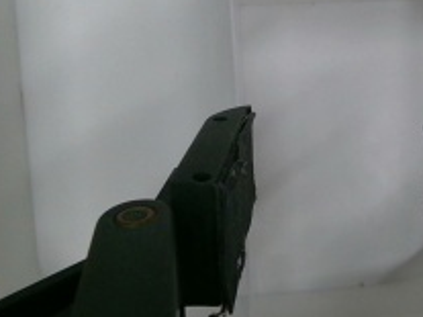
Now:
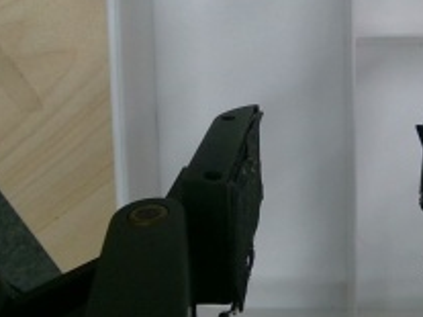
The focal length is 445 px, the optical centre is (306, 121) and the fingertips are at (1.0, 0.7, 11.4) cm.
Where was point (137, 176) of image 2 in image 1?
out of view
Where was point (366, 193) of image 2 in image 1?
[262, 163]
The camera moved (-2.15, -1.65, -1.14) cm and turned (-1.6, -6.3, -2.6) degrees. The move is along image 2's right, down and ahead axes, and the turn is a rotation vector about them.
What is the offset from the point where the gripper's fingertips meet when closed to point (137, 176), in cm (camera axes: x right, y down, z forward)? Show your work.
In image 1: out of view, so can't triangulate
Depth: about 15.3 cm
Right of the camera = (x - centre x) * depth / focal length = (137 - 306) * 15.3 / 445 = -5.8 cm
Down from the camera = (y - centre y) * depth / focal length = (176 - 121) * 15.3 / 445 = 1.9 cm
Offset = (right, down, depth) - fingertips = (-5.8, 1.9, 15.3) - (1.0, 0.7, 11.4) = (-6.8, 1.2, 3.9) cm
Between the fingers? no
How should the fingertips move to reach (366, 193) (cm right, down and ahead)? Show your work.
In image 1: (262, 163)
Lens distortion: small
With the camera's turn undone = (262, 163) rotated by (1.6, 6.3, 2.6) degrees = (310, 149)
Shift in x = 310 - 366 = -56 px
Pixels from centre = 310 - 306 = 4 px
Depth = (focal length * move right - pixels from centre * move ahead) / shift = (445 * (-2.15) - 4 * (-1.14)) / (-56) = (-956.75 - (-4.56)) / (-56) = -952.19 / (-56) = 17.0 cm
Right of the camera = (x - centre x) * depth / focal length = (366 - 306) * 17.0 / 445 = 2.3 cm
Down from the camera = (y - centre y) * depth / focal length = (193 - 121) * 17.0 / 445 = 2.8 cm
Offset = (right, down, depth) - fingertips = (2.3, 2.8, 17.0) - (1.0, 0.7, 11.4) = (1.3, 2.1, 5.6) cm
Between the fingers? no
